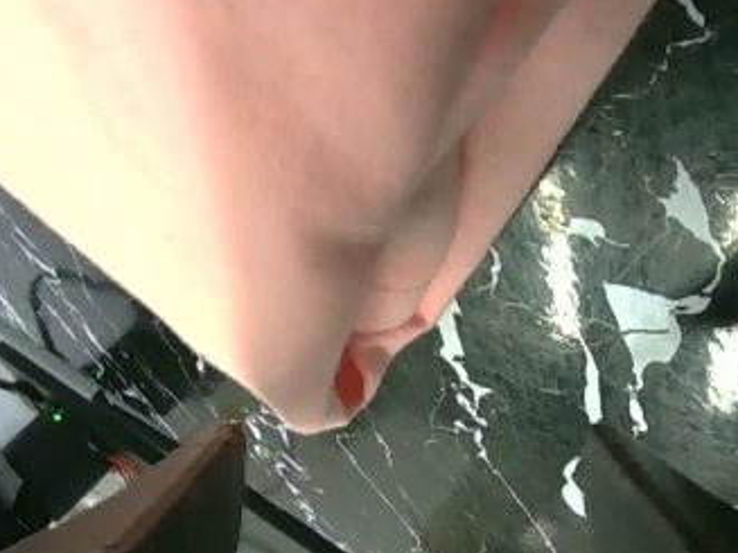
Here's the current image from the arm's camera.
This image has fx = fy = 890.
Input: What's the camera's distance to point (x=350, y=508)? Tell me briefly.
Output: The range from the camera to point (x=350, y=508) is 35.0 centimeters.
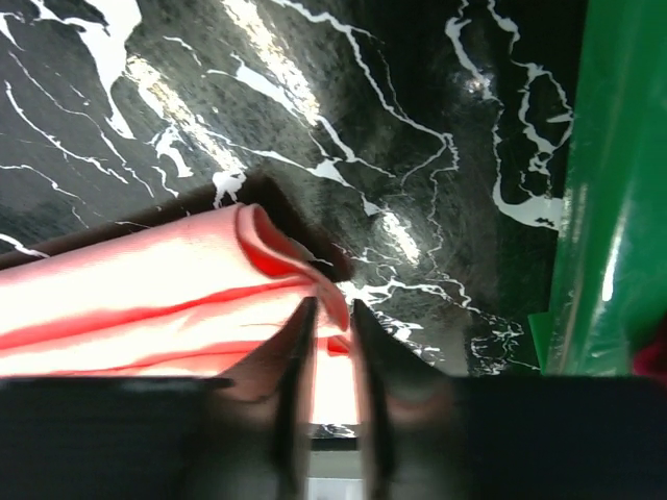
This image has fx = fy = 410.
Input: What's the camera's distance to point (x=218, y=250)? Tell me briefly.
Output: The range from the camera to point (x=218, y=250) is 13.9 centimeters.
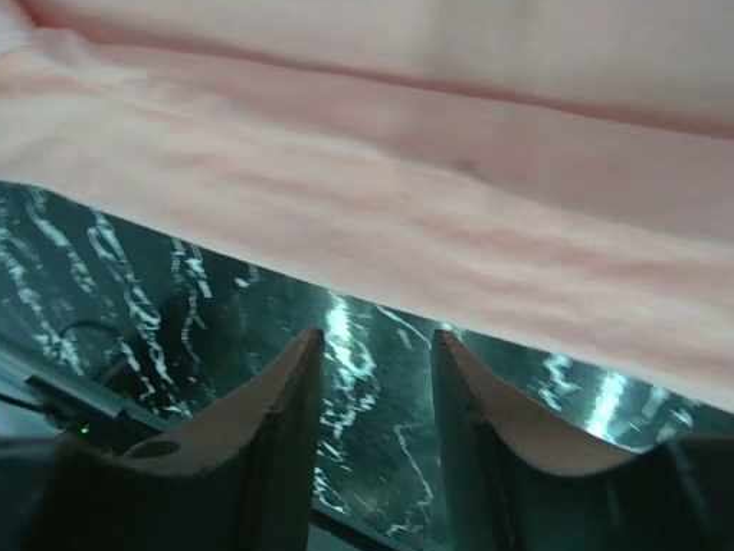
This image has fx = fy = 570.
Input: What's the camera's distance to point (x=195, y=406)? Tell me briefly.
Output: The range from the camera to point (x=195, y=406) is 41.2 centimeters.
